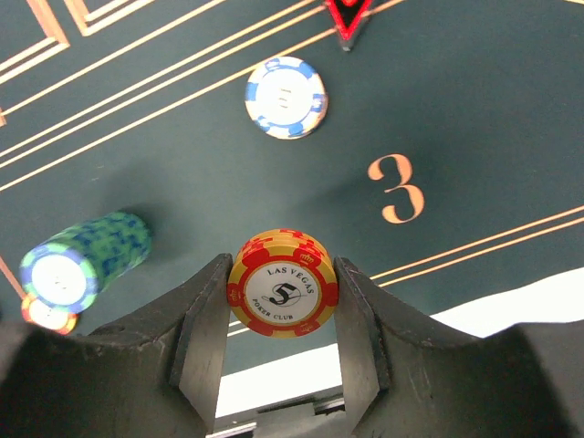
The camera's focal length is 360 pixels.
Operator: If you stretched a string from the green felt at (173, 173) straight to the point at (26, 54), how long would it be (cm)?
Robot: 11.1
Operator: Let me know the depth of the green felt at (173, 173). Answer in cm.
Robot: 22.9
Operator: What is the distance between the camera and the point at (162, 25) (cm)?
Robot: 20.4
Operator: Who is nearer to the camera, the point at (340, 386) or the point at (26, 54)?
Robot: point at (26, 54)
